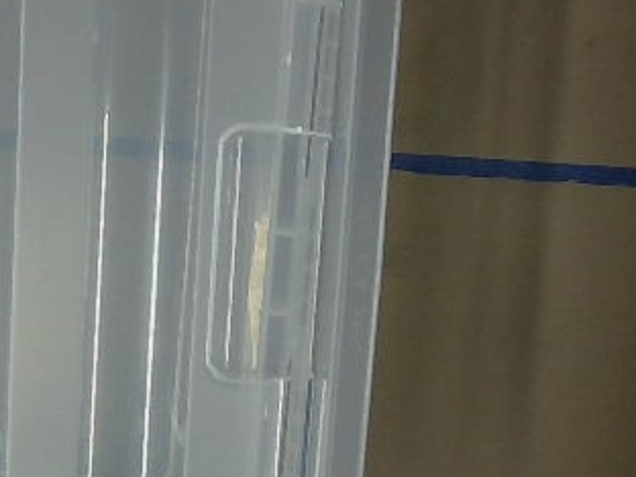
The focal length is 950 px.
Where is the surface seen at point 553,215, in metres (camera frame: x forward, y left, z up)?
(0.502, -0.120, 0.012)

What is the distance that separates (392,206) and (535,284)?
0.084m

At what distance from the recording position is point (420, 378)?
1.673ft

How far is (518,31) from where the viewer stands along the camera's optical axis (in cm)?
48.5

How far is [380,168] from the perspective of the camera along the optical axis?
30.4 cm

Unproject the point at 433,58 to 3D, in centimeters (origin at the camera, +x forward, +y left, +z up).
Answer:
(48.3, -5.8, 9.1)

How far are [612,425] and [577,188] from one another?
0.418 ft

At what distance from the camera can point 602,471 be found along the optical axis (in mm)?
526

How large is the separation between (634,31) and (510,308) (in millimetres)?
153

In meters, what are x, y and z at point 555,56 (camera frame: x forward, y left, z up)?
(0.489, -0.118, 0.092)

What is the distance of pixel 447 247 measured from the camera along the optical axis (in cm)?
50.0

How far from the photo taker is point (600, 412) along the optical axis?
0.521 meters

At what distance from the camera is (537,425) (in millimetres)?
519

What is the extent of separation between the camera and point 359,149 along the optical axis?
301 millimetres

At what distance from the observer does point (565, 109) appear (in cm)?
49.4
